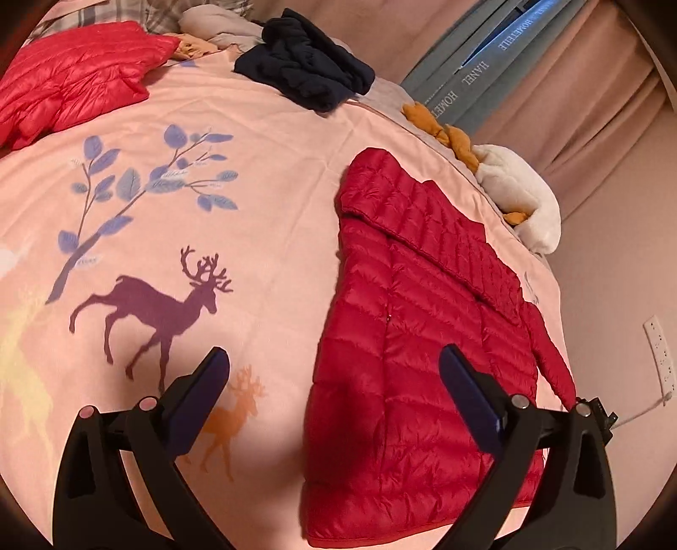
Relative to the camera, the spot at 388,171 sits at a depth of 0.365 metres.
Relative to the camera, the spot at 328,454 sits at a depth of 0.140 metres.
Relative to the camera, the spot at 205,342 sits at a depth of 0.155 metres.
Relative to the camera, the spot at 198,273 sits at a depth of 0.180 metres.
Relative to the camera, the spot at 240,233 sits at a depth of 0.226 metres.
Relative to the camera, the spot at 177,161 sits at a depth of 0.230 metres.
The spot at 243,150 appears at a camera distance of 0.301 metres.
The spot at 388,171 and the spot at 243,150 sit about 0.211 metres from each other.
